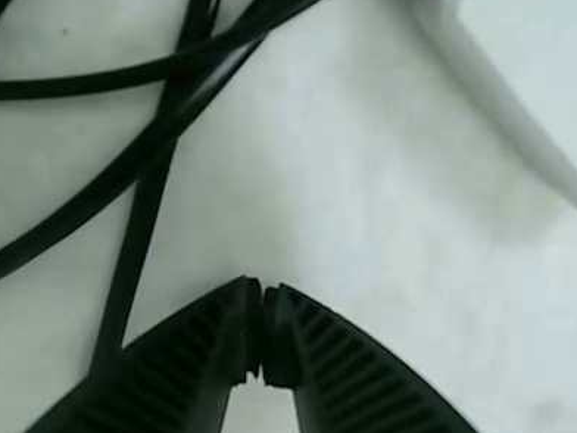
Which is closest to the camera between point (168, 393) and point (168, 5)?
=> point (168, 393)
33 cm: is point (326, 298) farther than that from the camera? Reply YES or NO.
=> NO
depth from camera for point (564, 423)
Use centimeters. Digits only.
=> 14.7
